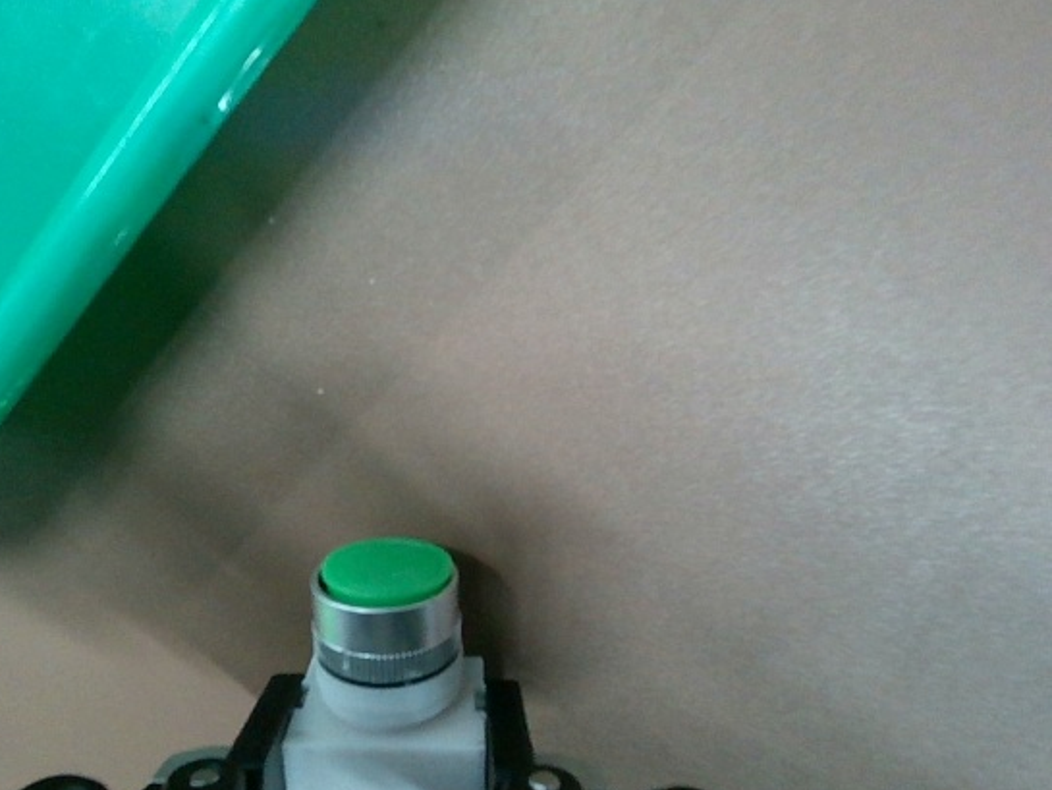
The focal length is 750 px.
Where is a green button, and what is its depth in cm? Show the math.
Pixel: (388, 570)
Endpoints: (321, 580), (451, 565)
Apparent span = sqrt((451 - 321)^2 + (580 - 565)^2) = 131 px
True span ≈ 2.4 cm
Distance from the camera = focal length * true span / apparent span = 750 * 2.4 / 131 = 13.7 cm
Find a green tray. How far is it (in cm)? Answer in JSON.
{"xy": [2, 140], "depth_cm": 13.6}
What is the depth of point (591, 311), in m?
0.13
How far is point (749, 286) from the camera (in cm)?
12.8
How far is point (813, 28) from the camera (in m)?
0.12
